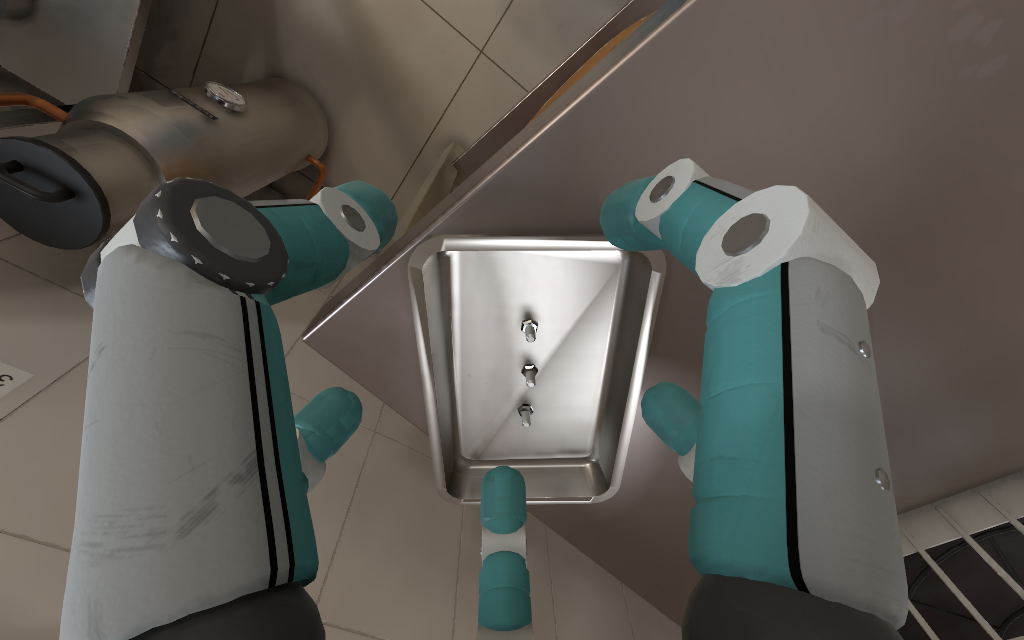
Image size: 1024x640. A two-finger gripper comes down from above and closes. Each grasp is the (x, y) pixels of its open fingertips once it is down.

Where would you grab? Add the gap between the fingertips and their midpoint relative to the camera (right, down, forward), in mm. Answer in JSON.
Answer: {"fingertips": [[507, 327], [550, 319]], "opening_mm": 36, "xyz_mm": [14, 3, 349]}

